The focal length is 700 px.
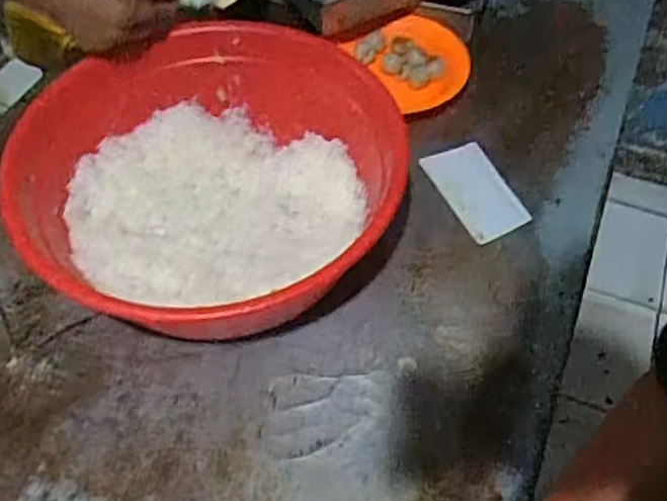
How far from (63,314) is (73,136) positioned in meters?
0.352

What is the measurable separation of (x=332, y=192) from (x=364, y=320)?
0.569 ft

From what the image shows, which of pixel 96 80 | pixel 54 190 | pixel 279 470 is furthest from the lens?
pixel 96 80

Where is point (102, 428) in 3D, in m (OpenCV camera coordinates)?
(-0.239, 0.184, 0.735)

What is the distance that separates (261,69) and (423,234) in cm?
29.4

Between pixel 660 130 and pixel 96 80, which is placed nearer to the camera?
pixel 96 80

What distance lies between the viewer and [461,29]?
104.2 cm

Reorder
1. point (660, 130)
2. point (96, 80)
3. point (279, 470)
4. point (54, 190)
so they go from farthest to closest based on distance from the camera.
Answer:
1. point (660, 130)
2. point (96, 80)
3. point (54, 190)
4. point (279, 470)

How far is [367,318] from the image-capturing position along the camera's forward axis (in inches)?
31.00

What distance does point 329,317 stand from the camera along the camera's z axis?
0.791 meters

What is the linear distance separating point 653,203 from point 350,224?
1.058 metres

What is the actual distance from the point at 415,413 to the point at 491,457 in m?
0.089

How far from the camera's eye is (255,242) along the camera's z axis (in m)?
0.834

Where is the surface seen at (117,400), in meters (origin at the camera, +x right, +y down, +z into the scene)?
(-0.229, 0.159, 0.752)

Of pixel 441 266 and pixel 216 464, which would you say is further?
pixel 441 266

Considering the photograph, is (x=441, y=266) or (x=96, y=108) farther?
(x=96, y=108)

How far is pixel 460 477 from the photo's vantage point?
695mm

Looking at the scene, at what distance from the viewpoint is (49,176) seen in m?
0.803

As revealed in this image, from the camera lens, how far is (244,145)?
931 millimetres

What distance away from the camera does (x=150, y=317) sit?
2.134 feet

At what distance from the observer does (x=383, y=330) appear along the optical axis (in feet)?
2.564

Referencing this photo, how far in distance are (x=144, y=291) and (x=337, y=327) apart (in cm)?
21.8

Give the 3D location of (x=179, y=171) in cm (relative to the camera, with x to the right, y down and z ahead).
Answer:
(-19.6, -10.1, 89.8)
